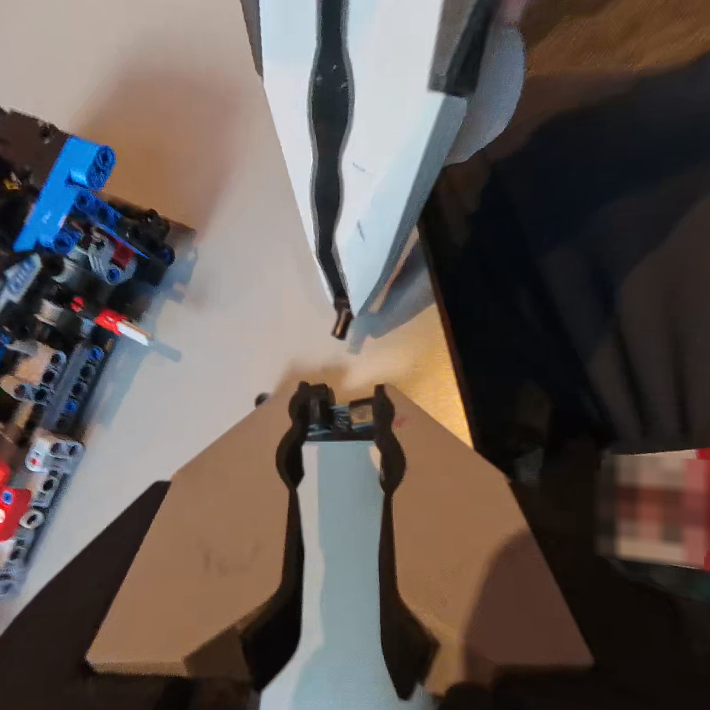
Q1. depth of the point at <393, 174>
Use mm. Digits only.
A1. 128

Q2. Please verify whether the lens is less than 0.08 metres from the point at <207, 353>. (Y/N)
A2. N

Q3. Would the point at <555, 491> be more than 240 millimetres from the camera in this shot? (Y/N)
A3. N

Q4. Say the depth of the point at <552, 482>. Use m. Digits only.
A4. 0.147

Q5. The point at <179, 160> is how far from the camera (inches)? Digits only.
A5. 8.9

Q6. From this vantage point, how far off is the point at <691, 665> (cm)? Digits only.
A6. 5.9

